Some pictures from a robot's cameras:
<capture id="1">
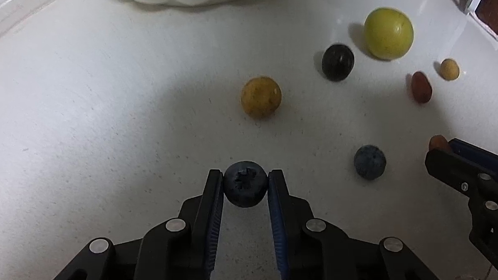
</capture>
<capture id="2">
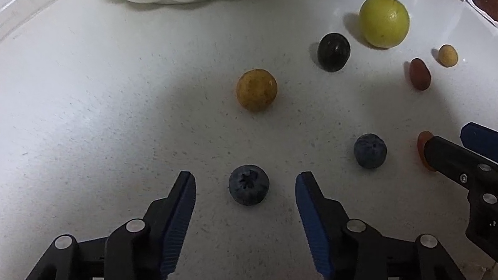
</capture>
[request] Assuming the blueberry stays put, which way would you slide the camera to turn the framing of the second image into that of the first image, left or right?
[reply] left
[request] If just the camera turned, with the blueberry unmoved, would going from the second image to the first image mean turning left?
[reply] yes
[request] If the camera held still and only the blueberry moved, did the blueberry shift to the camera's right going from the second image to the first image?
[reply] yes
